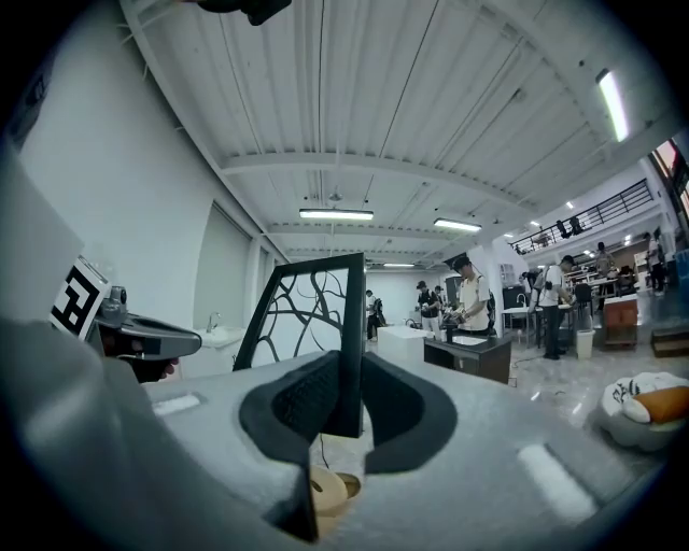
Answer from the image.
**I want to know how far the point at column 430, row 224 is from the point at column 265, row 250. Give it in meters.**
~4.23 meters

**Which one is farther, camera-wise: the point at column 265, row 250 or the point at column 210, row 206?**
The point at column 265, row 250

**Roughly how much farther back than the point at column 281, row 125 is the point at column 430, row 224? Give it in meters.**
~2.25 meters

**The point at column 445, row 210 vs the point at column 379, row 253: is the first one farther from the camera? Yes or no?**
No

